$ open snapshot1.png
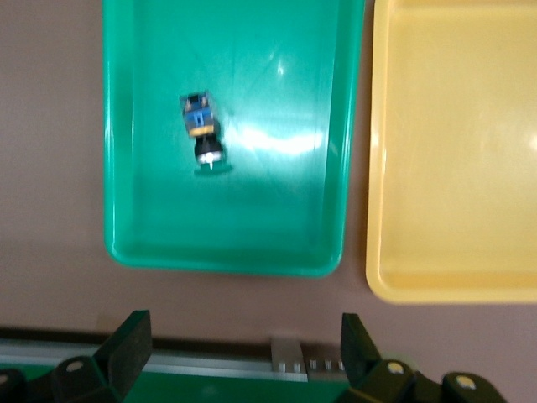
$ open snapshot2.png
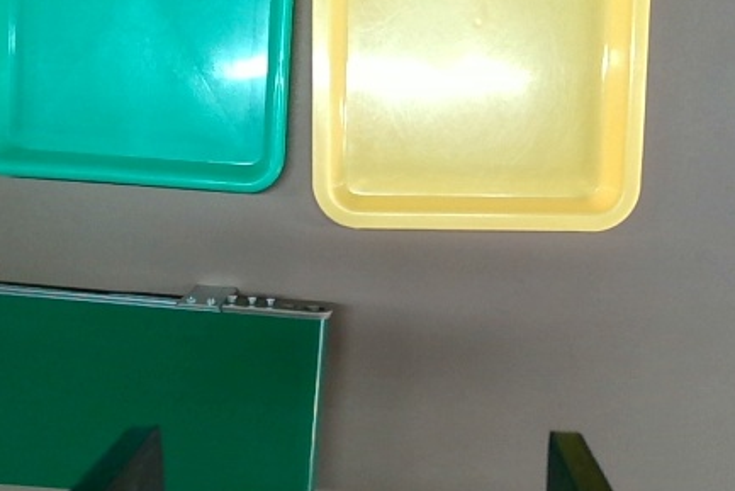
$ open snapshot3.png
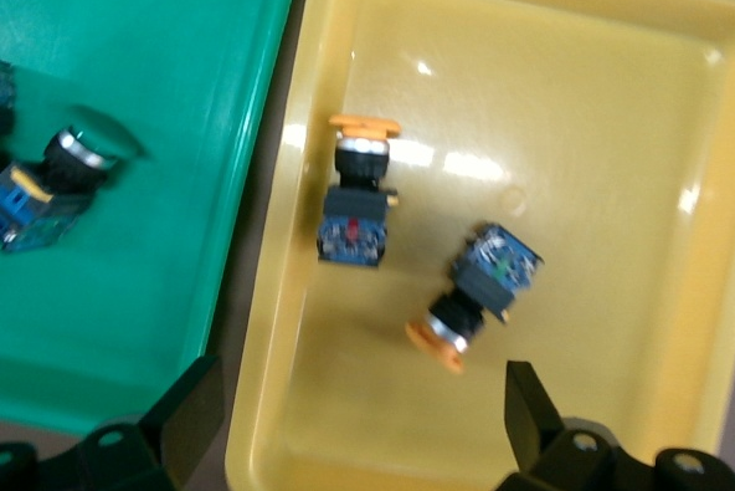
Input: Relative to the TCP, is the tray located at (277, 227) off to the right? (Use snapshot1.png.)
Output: Yes.
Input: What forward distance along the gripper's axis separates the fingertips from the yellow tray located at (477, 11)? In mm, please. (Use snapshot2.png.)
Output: 399
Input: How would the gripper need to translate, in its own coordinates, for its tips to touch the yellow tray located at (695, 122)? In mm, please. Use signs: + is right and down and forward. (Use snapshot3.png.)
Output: +188, -90, +129
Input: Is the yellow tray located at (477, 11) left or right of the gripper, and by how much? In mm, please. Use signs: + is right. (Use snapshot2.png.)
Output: +75
